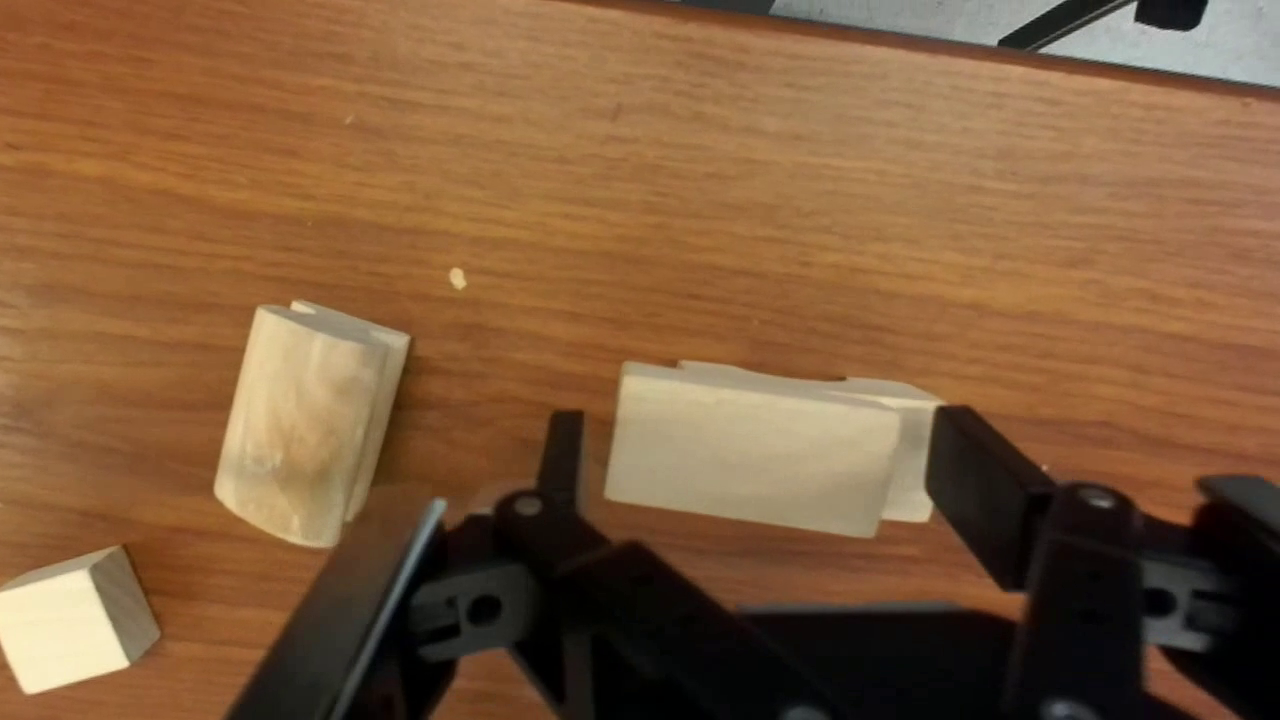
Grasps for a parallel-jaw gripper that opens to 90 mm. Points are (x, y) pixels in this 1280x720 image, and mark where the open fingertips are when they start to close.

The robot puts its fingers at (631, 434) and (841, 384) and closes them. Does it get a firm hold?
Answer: No

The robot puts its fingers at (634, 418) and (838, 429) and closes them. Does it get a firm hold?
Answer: No

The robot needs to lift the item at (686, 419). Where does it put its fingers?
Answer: [[719, 519], [755, 323]]

